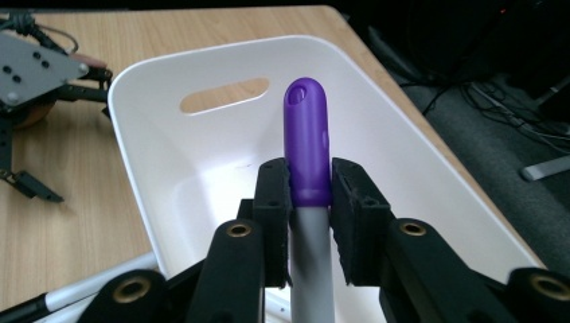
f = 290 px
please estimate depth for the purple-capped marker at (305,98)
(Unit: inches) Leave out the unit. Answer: 4.6
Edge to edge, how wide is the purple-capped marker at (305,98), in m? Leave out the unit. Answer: 0.017
